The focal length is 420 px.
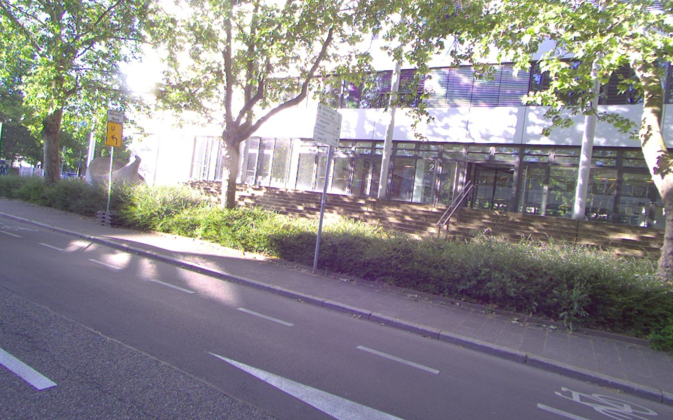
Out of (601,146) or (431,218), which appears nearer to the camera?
(431,218)

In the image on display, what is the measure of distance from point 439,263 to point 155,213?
837 centimetres

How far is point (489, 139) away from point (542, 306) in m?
14.2

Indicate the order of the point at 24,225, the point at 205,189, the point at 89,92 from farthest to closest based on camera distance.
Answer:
the point at 205,189 → the point at 89,92 → the point at 24,225

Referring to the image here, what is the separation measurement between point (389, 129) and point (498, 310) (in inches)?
475

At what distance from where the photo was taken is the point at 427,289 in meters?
8.39

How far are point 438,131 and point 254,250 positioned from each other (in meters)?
13.9

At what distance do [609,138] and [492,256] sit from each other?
13876mm

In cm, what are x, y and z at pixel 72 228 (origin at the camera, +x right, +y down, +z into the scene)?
(-767, 51, 1174)

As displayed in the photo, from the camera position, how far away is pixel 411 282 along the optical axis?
852cm

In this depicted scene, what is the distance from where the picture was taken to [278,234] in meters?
10.2

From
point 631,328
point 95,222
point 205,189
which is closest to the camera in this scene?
point 631,328

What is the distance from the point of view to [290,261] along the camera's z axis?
32.7 ft

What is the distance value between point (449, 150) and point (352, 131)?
6757 millimetres

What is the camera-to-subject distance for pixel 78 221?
43.1ft

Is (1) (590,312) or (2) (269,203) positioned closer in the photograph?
(1) (590,312)

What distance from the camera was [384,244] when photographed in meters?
9.22

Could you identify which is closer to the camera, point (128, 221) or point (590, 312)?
point (590, 312)

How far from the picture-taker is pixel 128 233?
38.6 feet

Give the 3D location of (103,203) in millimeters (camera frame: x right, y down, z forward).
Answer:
(-7647, -196, 13268)

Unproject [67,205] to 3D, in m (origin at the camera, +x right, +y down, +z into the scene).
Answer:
(-9.74, -0.16, 14.61)

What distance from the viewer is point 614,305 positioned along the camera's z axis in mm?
6885

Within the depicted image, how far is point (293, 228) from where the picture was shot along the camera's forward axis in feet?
34.4
